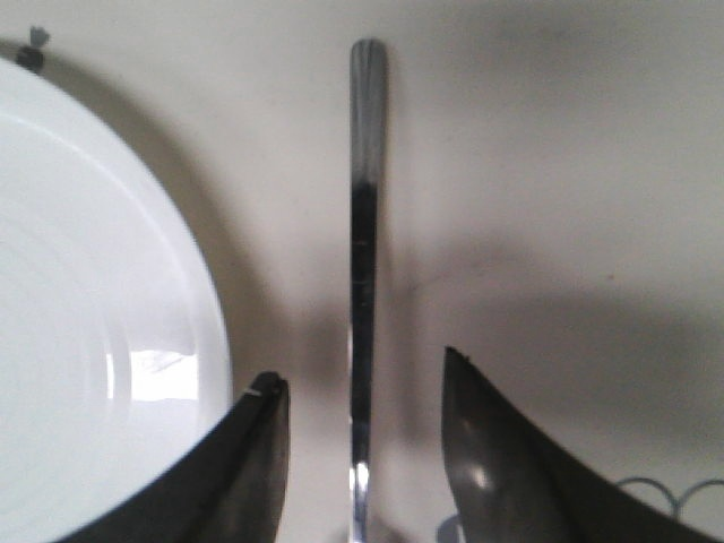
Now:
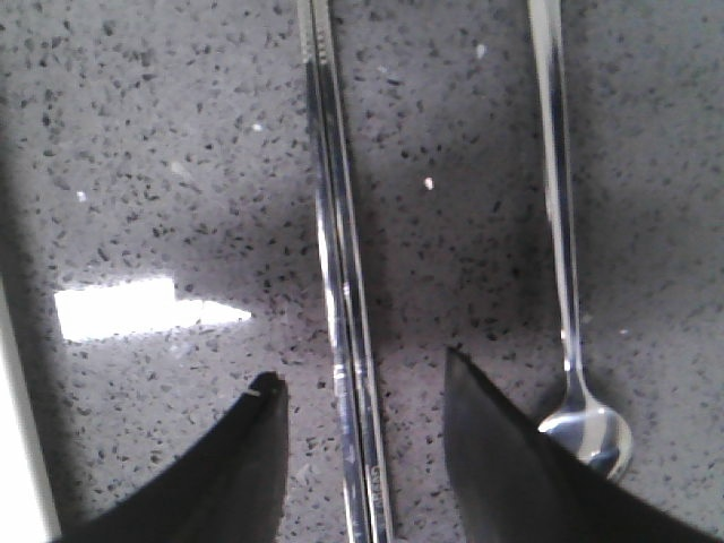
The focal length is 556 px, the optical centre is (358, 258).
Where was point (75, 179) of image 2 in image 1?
out of view
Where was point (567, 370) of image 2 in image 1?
out of view
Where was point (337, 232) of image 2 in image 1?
out of view
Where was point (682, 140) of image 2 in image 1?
out of view
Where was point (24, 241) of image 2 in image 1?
out of view
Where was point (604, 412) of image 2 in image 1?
out of view
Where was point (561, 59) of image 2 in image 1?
out of view
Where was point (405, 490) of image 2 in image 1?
out of view
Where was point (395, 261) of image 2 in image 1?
out of view
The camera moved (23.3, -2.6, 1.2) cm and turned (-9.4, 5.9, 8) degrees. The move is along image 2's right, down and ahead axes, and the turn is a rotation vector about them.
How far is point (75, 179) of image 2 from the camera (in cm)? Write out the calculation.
In image 1: out of view, so can't triangulate
Estimated depth ≈ 15.2 cm
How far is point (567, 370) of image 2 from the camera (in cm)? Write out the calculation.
In image 1: out of view, so can't triangulate
Estimated depth ≈ 17.1 cm
